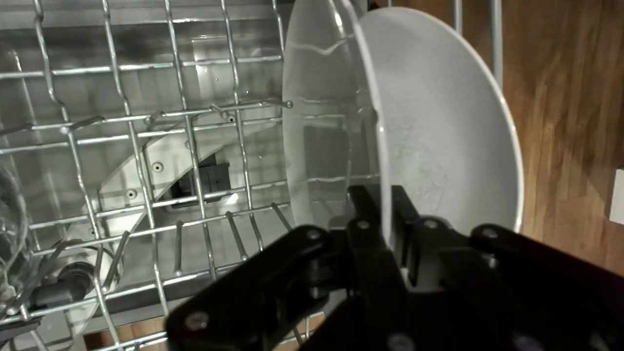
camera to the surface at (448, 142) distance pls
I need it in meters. 0.201 m
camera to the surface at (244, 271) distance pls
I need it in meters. 0.101 m
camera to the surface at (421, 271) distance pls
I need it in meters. 0.128 m
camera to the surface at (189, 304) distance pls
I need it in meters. 0.089 m
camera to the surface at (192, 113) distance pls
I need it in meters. 0.298 m
